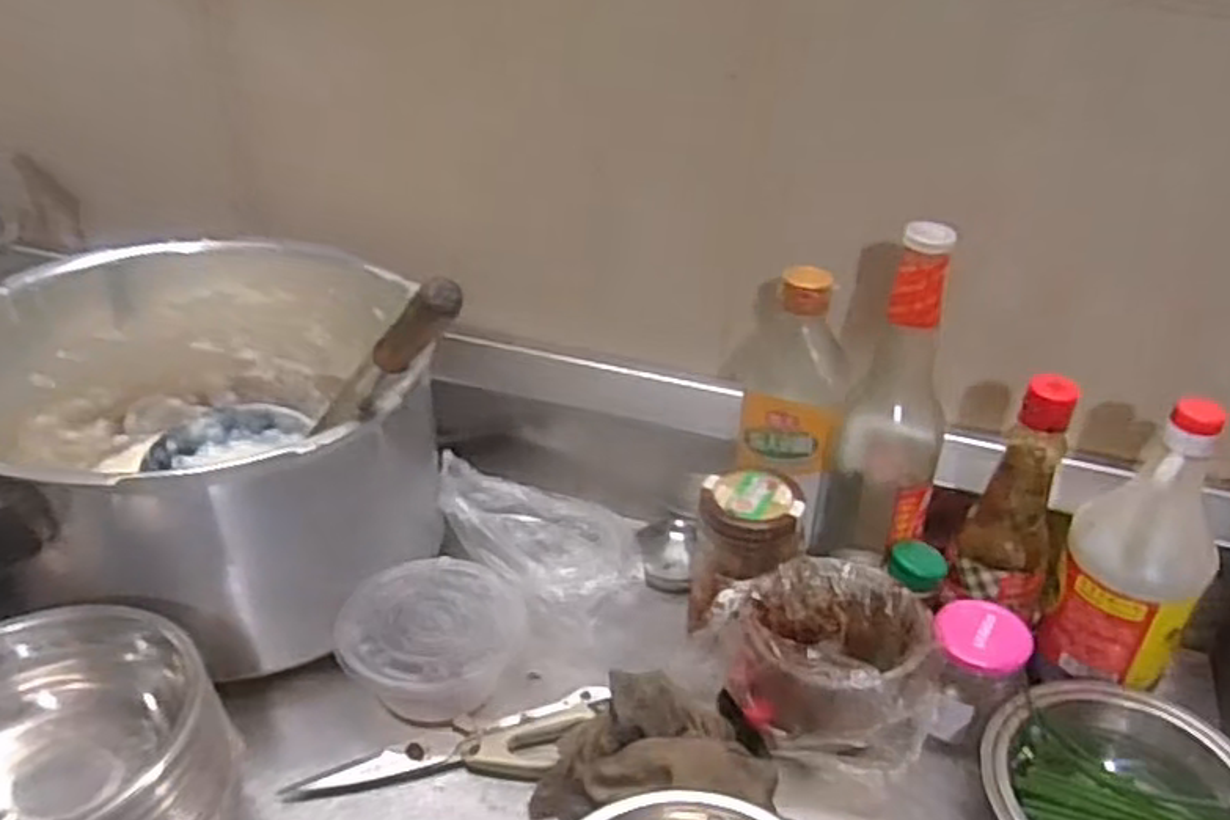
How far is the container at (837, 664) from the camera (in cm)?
62.4
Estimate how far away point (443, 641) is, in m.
0.60
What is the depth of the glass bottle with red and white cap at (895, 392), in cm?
64.5
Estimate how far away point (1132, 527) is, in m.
0.58
